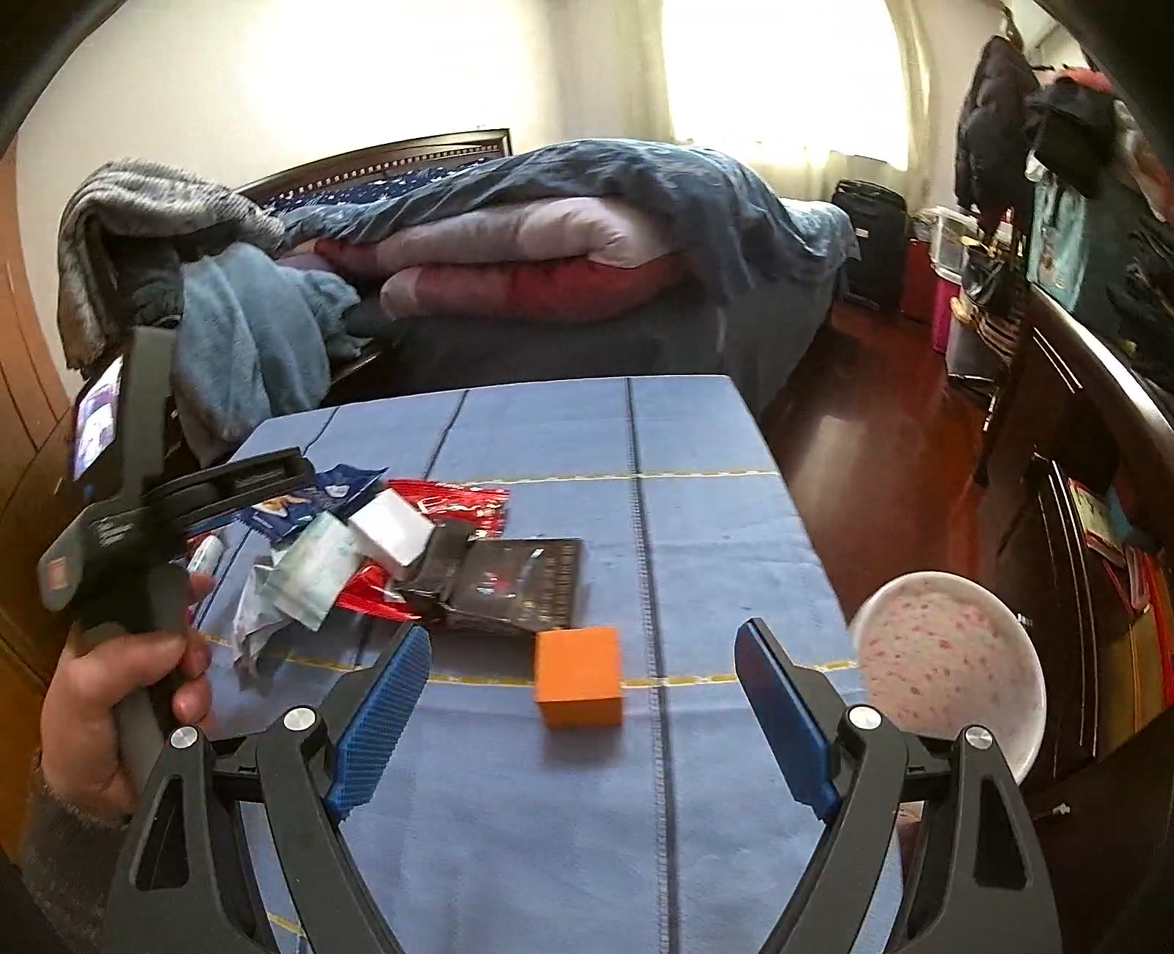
Q: x, y, z in millimetres of the black packet relative to the camera (x right, y down, z forward)?
A: -33, 40, 223
